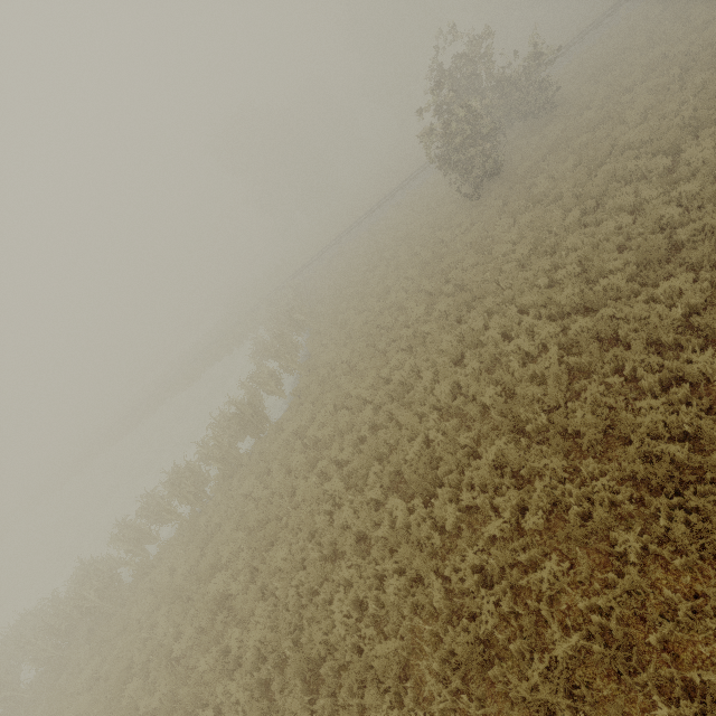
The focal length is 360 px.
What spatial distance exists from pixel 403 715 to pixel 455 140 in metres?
19.2

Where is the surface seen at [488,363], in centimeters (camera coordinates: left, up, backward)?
(-382, -15, -1050)

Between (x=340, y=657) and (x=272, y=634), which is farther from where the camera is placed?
(x=272, y=634)

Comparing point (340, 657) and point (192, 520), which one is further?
point (192, 520)

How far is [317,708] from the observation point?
6797mm

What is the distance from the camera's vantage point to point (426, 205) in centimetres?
2409

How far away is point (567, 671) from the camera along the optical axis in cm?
523

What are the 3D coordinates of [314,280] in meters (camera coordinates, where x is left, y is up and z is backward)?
(3.69, 6.66, -30.66)

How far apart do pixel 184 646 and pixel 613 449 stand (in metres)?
12.2

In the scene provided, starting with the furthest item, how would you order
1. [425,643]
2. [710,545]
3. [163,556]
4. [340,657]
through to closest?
1. [163,556]
2. [340,657]
3. [425,643]
4. [710,545]

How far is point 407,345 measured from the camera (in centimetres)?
1390

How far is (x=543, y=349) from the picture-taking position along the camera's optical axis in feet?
31.7

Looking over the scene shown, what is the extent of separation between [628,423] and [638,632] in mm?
3288

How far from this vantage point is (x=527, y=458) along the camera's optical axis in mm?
7602

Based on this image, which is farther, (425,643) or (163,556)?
(163,556)

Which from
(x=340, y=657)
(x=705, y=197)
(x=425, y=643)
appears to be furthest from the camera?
(x=705, y=197)

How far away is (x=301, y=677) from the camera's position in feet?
24.9

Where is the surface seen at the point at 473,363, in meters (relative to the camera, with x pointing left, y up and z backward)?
(-3.38, -0.15, -10.45)

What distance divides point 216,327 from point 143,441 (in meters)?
14.9

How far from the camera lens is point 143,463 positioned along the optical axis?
98.8ft

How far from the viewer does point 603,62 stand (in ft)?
67.8

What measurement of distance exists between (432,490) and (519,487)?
6.53 ft

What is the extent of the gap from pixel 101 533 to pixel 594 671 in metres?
30.2
